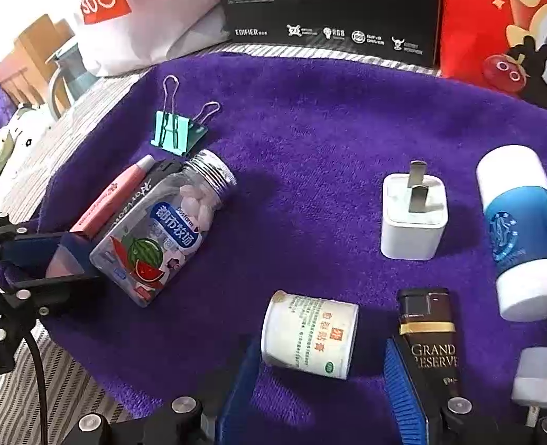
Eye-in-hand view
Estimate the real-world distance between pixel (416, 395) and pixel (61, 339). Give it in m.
0.176 m
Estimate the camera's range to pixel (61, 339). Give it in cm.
14.6 cm
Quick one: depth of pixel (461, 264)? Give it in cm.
12.9 cm
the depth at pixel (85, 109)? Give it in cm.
35.3 cm
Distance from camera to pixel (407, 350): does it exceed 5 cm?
yep
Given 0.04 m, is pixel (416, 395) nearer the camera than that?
nope
